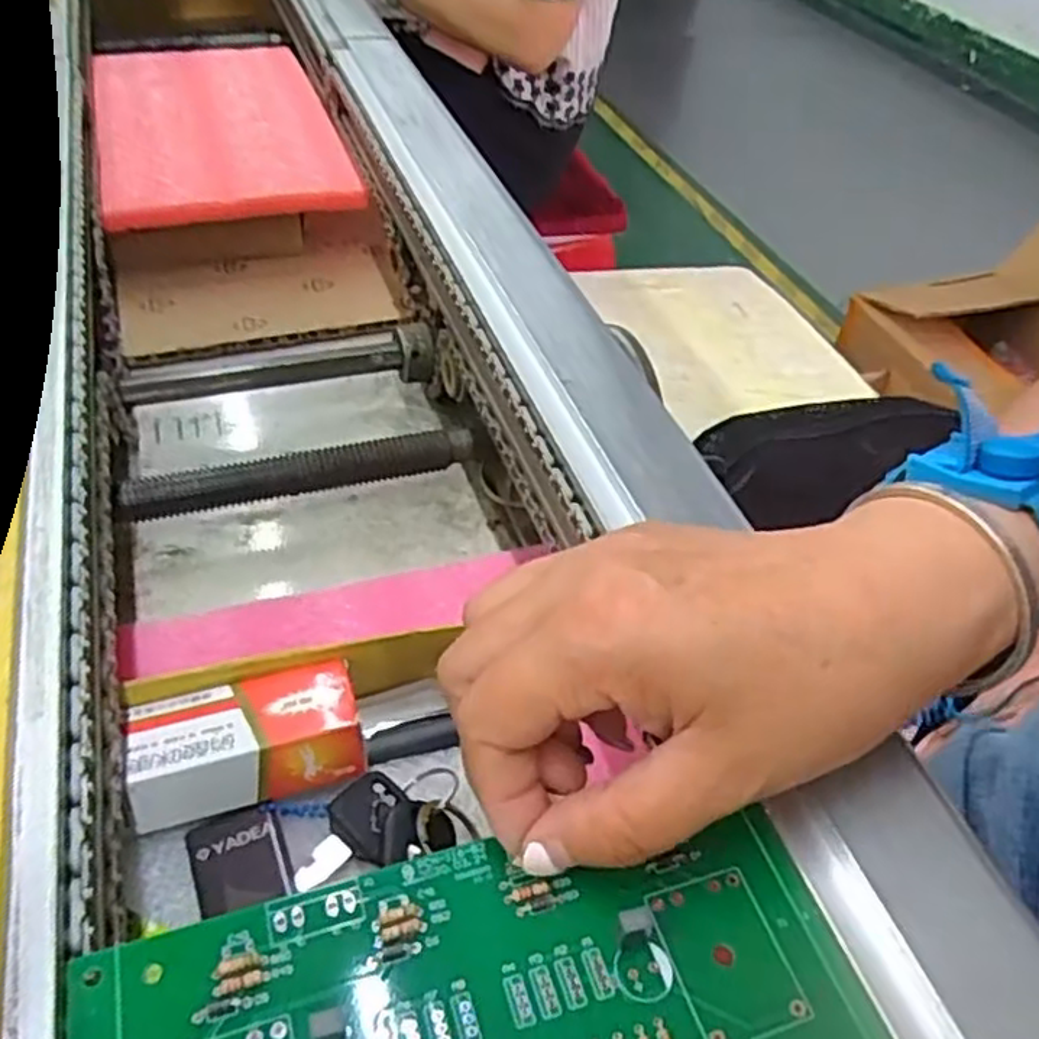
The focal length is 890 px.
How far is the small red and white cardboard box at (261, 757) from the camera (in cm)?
31.0
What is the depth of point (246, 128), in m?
0.643
